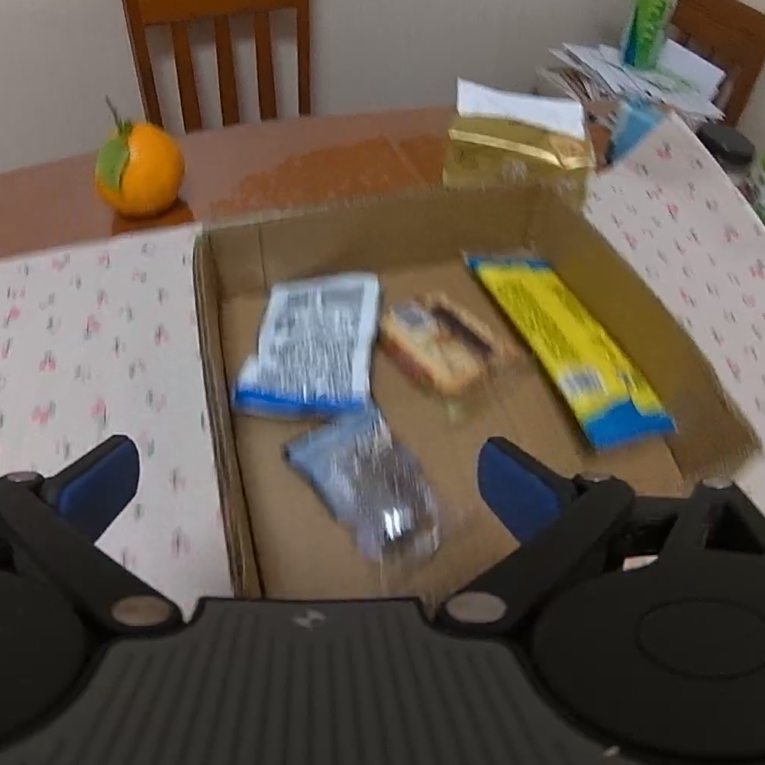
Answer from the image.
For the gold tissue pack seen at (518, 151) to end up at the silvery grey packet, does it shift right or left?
left

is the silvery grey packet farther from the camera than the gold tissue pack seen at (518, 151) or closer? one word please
closer

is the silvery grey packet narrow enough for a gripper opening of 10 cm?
Yes.

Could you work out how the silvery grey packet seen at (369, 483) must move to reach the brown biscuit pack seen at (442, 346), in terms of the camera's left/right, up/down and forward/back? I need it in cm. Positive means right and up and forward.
[4.7, 6.2, 5.7]

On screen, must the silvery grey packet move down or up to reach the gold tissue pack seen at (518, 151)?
up

